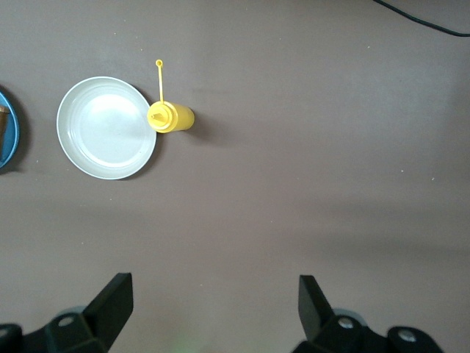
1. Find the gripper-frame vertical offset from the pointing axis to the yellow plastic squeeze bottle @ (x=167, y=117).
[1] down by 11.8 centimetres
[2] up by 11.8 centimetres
[2]
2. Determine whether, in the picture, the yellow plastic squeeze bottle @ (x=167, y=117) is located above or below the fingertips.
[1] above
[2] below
[1]
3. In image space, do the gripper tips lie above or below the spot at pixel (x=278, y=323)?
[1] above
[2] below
[1]
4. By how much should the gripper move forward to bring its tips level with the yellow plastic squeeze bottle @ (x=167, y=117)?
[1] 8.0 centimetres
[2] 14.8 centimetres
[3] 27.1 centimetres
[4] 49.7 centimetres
[3]
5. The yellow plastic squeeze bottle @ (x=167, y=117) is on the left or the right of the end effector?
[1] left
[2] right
[1]
